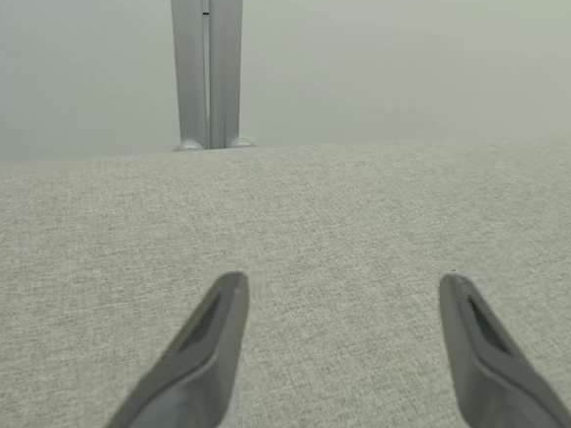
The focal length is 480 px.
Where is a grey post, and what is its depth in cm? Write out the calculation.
Location: (206, 34)
Opposite edges: (173, 37), (240, 36)
Size in the image = √((240 - 173)² + (37 - 36)²) = 67 px
Real size ≈ 7.5 cm
Depth = focal length × real size / size in the image = 480 × 7.5 / 67 = 53.7 cm
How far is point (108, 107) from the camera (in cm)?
55.0
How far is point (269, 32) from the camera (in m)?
0.568
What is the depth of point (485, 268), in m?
0.237
